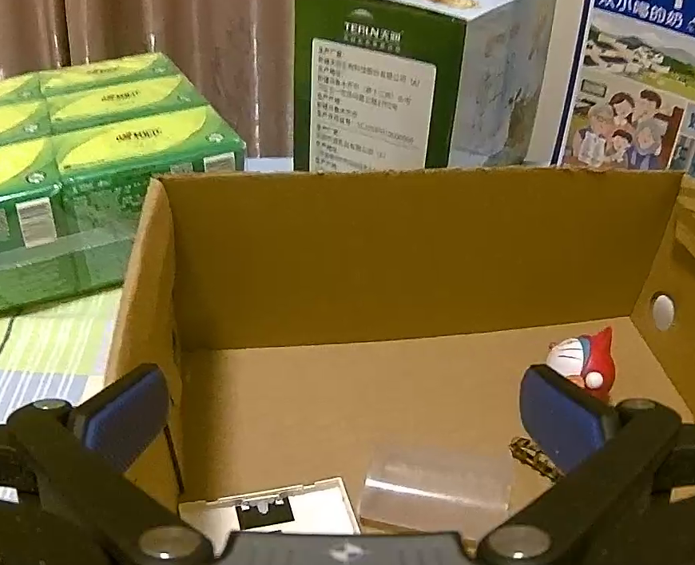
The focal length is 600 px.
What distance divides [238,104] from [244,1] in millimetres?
252

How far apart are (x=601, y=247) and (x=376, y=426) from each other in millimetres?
188

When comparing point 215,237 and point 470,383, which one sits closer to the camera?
point 215,237

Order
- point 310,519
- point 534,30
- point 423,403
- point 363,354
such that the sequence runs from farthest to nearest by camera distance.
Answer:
point 534,30 > point 363,354 > point 423,403 > point 310,519

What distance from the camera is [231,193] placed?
306 millimetres

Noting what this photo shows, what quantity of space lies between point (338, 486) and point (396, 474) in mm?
32

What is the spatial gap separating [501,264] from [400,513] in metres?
0.17

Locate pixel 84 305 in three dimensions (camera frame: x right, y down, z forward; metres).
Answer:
(-0.189, 0.019, 0.401)

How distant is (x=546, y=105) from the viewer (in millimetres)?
636

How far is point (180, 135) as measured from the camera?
408mm

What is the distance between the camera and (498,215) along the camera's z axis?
1.124 feet

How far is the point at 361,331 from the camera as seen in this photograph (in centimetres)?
38.6

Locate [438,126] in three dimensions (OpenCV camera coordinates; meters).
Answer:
(0.059, -0.100, 0.372)

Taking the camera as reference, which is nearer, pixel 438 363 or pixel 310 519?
pixel 310 519

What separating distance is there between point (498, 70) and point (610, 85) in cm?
17.3

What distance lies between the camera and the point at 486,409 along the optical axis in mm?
356

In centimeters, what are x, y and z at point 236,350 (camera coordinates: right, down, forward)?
(-7.2, 4.4, 38.1)

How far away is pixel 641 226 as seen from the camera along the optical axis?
367 mm

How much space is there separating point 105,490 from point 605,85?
56.1cm

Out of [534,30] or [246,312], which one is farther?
[534,30]

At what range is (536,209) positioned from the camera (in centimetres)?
34.4

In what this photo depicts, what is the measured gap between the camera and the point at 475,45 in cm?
34.8

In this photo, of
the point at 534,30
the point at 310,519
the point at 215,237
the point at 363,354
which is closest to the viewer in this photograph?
the point at 310,519
